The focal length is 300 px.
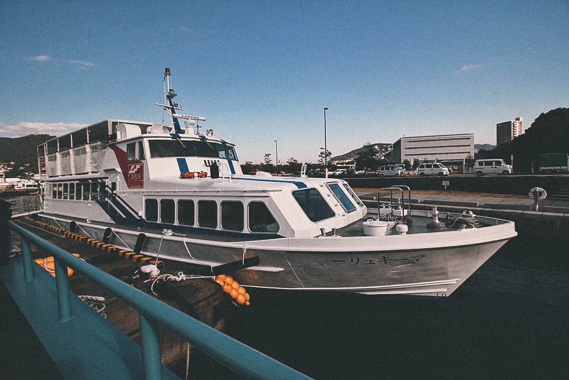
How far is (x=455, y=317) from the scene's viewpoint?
720cm

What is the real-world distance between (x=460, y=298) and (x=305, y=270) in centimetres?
492

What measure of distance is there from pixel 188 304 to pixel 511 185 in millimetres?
24016

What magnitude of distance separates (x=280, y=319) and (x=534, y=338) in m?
5.51

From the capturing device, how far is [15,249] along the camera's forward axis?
5211 millimetres

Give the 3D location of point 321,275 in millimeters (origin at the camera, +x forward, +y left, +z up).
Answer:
(6230, -785, -1796)

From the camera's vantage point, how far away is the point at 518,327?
674cm

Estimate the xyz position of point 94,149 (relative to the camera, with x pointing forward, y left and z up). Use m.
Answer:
(11.22, 7.22, 1.52)

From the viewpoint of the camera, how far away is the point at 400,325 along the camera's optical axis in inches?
269

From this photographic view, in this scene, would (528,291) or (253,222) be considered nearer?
(253,222)

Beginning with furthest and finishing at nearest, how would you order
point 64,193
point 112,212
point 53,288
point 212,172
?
point 64,193
point 112,212
point 212,172
point 53,288

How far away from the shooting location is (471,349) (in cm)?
607

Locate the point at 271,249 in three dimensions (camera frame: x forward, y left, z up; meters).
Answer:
(6.32, 0.27, -1.27)

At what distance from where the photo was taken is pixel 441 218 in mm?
8305

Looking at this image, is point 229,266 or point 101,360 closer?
point 101,360

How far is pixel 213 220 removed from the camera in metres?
7.56

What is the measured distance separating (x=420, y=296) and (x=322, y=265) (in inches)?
89.4

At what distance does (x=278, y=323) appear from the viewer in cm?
695

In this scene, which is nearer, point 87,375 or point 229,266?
point 87,375

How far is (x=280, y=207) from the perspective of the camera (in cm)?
665

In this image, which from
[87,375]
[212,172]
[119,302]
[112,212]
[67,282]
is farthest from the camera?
[112,212]

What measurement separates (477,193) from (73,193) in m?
24.3

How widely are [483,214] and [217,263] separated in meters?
13.6
